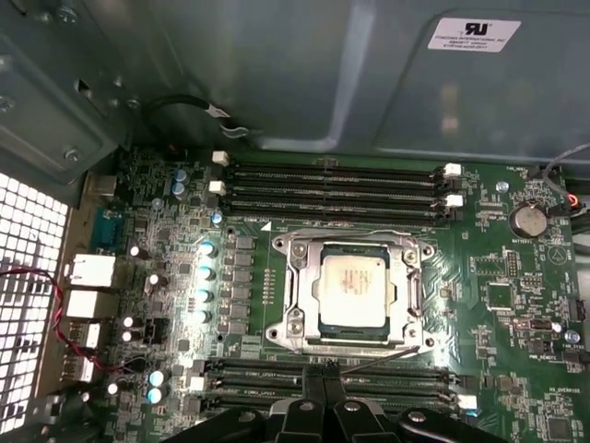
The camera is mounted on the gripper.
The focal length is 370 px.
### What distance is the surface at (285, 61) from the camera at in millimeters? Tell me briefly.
Depth: 169 millimeters.

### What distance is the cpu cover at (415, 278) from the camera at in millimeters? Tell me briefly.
Depth: 223 millimeters.

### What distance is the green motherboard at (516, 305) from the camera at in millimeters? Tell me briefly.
Depth: 225 millimeters.

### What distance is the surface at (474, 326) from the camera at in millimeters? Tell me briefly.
Depth: 222 millimeters.

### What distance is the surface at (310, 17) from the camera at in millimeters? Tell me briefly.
Depth: 143 millimeters.

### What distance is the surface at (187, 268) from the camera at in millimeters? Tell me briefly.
Depth: 229 millimeters.

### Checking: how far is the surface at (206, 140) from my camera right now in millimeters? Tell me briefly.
Depth: 242 millimeters.

